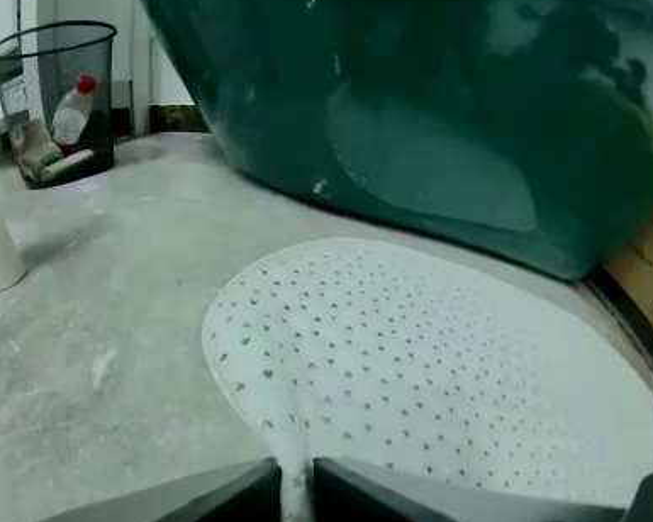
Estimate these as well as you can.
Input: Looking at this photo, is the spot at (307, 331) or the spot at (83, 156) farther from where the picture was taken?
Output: I think the spot at (83, 156).
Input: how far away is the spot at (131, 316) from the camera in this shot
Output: Looks like 157 millimetres.
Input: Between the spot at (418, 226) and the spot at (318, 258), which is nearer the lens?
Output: It's the spot at (318, 258).
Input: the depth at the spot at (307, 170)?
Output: Roughly 329 millimetres.
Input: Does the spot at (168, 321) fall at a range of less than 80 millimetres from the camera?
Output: No.
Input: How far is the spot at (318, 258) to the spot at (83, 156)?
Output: approx 492 millimetres
